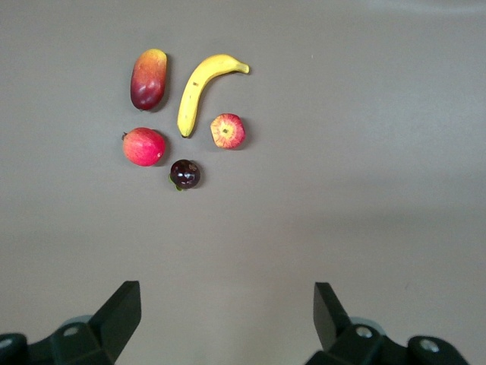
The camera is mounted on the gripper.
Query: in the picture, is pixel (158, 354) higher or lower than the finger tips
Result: lower
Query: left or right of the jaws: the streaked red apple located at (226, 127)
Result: left
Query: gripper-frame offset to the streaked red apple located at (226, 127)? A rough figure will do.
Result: 3 cm to the left / 14 cm up / 40 cm forward
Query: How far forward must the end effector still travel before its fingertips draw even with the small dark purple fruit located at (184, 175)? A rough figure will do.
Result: 42 cm
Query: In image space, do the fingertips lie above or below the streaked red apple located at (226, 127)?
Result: below
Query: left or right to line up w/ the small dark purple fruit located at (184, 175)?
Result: left
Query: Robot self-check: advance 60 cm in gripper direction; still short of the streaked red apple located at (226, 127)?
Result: nope
